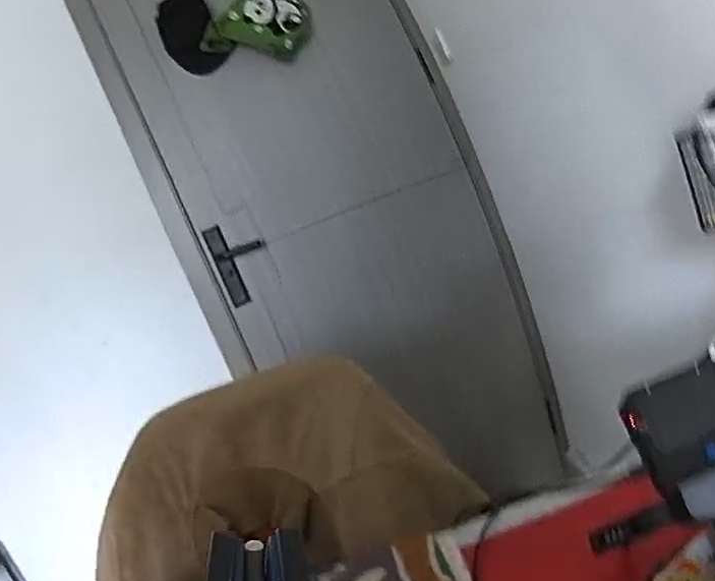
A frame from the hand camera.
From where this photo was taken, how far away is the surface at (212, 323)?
about 172 centimeters
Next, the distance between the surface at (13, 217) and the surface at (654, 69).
about 165 centimeters
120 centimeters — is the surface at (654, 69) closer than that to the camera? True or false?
true
